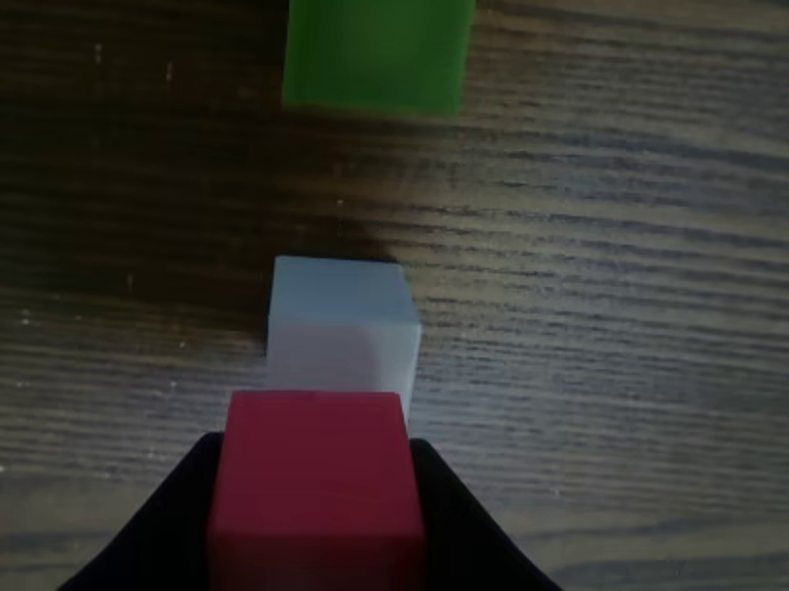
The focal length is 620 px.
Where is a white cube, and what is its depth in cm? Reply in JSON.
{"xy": [345, 331], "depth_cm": 10.4}
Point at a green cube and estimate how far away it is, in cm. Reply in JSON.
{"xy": [383, 6], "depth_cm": 8.5}
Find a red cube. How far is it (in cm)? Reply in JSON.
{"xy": [315, 477], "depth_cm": 7.9}
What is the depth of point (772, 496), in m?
0.15
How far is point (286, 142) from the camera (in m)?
0.12
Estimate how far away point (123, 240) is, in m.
0.12
